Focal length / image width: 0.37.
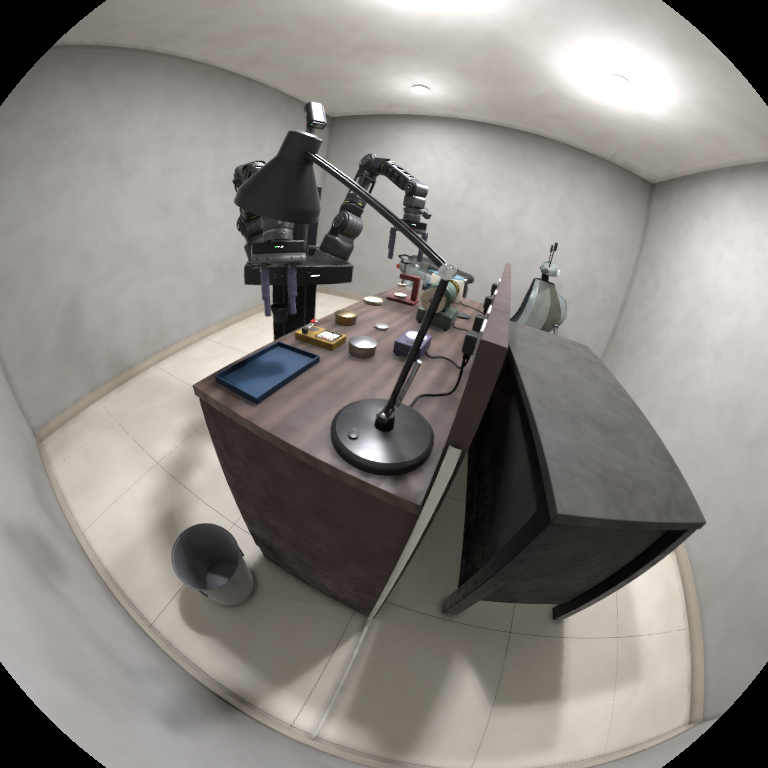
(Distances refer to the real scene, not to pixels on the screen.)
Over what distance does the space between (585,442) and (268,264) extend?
0.85 m

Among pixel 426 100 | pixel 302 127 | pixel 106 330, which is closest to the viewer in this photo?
pixel 106 330

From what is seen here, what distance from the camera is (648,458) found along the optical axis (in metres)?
0.55

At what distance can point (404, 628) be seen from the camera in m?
0.75

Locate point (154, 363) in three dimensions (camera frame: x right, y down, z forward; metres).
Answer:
(-1.923, -0.172, 1.850)

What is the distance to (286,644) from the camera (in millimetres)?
638

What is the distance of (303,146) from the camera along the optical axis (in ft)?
0.90

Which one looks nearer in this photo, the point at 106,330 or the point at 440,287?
the point at 440,287

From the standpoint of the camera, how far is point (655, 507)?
1.316 ft

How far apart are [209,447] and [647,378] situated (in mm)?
3456

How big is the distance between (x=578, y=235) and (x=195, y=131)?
152.37 inches

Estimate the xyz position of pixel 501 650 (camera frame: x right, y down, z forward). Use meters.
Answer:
(0.435, 0.986, 0.663)

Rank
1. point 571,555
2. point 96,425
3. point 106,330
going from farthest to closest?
point 106,330 > point 96,425 > point 571,555

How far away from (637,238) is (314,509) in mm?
3947

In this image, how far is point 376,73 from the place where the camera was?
1.41 m

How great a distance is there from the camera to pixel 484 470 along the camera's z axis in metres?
1.06

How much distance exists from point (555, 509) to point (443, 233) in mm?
3265

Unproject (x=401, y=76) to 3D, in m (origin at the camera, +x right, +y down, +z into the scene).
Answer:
(0.152, -2.673, 1.437)

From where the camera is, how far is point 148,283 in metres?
1.57

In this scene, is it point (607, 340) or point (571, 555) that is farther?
point (607, 340)

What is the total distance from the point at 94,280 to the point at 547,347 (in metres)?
2.73

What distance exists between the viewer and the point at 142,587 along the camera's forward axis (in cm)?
61.8
